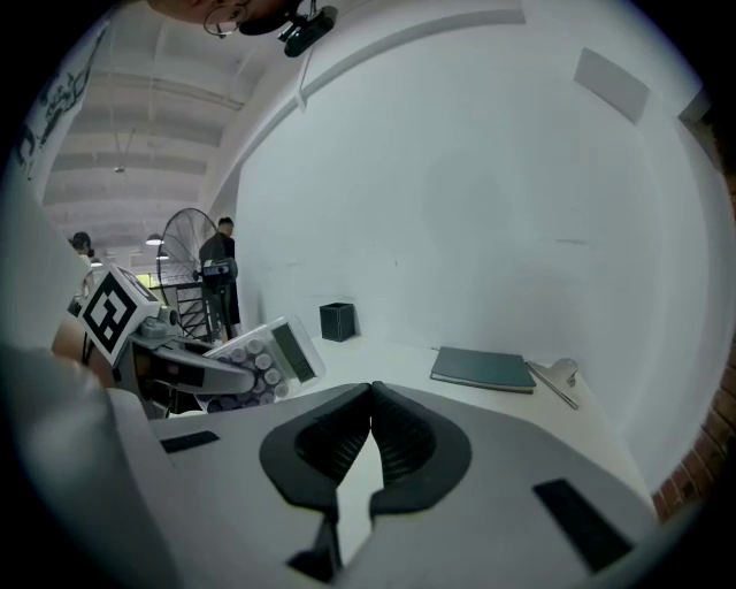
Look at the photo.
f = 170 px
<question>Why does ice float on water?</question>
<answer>Ice floats because it is less dense than liquid water.</answer>
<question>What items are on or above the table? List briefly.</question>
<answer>Calculator, black pen holder, dark notebook, clipboard, grippers</answer>
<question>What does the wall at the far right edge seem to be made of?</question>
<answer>It seems to be made of reddish-brown brick.</answer>
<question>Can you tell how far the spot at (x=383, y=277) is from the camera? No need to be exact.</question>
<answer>23 inches</answer>
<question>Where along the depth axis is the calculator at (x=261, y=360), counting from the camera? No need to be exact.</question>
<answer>7 inches</answer>
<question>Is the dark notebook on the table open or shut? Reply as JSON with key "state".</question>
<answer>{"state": "shut"}</answer>
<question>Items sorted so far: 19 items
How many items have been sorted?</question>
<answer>So far, 19 items have been sorted.</answer>
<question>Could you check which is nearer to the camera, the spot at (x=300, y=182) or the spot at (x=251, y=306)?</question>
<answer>the spot at (x=300, y=182)</answer>
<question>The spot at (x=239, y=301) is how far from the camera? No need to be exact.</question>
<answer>57 inches</answer>
